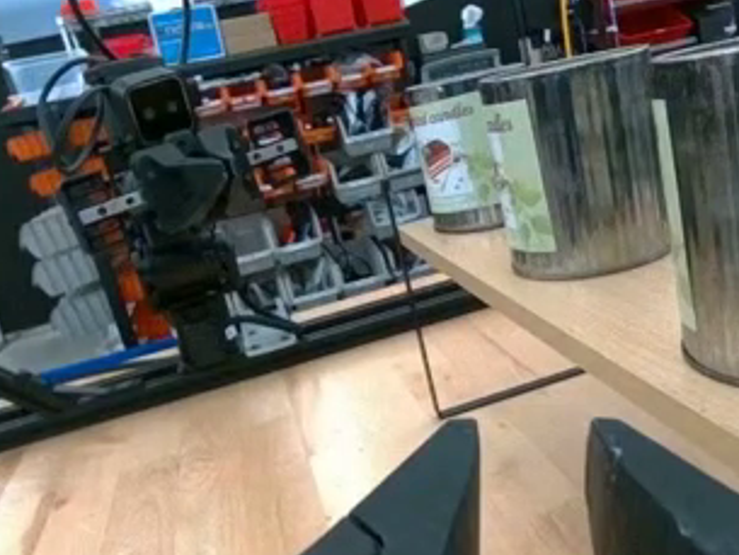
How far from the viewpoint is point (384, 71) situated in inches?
95.67

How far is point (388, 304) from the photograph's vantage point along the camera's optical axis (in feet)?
2.764

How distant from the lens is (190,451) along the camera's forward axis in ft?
2.109

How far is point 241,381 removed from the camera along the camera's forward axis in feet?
2.548

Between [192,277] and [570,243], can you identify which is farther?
[192,277]

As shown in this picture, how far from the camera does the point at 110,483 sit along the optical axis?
61.9 cm

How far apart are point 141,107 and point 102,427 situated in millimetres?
309

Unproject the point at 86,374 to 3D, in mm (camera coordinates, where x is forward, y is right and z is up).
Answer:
(884, -305, -107)

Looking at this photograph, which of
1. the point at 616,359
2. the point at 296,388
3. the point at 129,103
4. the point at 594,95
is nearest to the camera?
the point at 616,359

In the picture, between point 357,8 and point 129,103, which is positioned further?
point 357,8

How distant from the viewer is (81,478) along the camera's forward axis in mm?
644

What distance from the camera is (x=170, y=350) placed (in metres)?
0.887

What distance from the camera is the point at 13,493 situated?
0.647m

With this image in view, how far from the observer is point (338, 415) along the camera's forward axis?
2.087 feet

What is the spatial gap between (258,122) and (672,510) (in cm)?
243.7

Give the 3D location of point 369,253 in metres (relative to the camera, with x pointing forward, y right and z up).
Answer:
(2.548, 0.007, 0.075)

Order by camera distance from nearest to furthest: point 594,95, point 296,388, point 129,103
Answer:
point 594,95, point 129,103, point 296,388

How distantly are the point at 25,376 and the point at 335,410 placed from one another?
1.010 feet

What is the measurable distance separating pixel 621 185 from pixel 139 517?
0.403 meters

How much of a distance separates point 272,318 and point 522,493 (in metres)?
0.418

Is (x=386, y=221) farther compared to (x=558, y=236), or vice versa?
(x=386, y=221)

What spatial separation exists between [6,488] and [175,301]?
21.0 centimetres

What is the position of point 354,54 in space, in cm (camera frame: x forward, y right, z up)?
(244.0, -3.7, 67.6)
